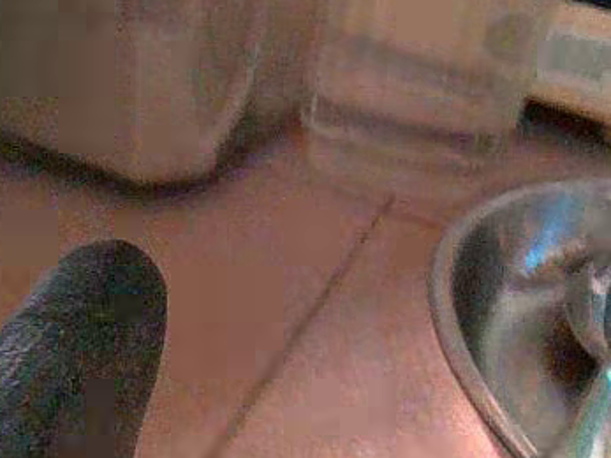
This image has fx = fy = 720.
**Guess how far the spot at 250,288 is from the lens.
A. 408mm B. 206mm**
B

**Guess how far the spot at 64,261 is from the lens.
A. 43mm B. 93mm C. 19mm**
B

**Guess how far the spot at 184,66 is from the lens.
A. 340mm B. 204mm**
B

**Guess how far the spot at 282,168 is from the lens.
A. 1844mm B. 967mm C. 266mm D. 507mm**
C

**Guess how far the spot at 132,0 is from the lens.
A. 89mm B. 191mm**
B

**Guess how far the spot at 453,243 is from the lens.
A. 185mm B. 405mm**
A

